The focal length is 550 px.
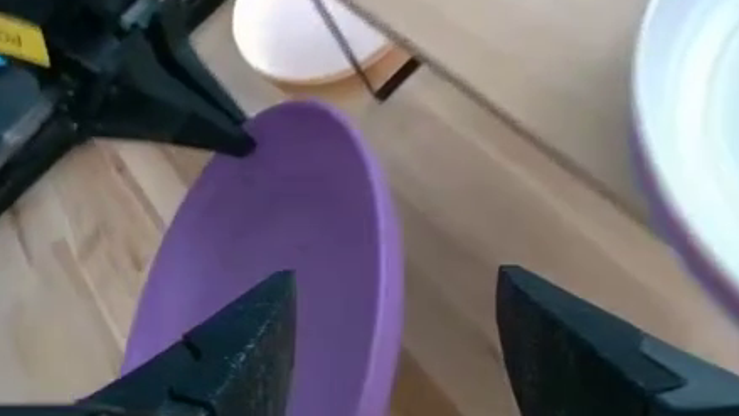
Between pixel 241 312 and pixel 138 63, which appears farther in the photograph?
pixel 138 63

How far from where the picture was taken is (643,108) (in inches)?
6.56

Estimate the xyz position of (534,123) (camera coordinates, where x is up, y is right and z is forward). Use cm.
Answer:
(3.6, 6.9, 23.2)

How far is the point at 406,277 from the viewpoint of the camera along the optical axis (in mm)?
383

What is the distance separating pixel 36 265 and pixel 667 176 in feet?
1.742

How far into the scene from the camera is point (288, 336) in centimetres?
9.4

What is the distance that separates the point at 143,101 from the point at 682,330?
0.313 metres

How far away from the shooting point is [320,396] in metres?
0.185

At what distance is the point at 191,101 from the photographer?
250 mm

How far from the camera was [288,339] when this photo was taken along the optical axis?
0.094 metres

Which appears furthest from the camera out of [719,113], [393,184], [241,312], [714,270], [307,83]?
[307,83]

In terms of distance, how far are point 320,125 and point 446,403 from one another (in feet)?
0.678

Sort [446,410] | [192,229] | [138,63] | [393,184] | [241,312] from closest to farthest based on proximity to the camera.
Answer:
[241,312]
[138,63]
[192,229]
[446,410]
[393,184]

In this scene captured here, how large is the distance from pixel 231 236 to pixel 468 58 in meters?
0.143

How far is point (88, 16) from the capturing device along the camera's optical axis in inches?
8.88

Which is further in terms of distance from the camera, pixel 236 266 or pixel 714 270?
pixel 236 266

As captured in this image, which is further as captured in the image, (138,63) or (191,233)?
(191,233)

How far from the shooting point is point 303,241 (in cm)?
23.0

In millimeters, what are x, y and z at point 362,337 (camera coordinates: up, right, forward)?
(-41, -2, 176)

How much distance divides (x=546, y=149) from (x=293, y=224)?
112 mm

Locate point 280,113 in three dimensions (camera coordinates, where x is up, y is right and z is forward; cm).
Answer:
(4.3, -4.1, 24.9)

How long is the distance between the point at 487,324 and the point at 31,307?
0.406 metres

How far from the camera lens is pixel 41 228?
51.7cm
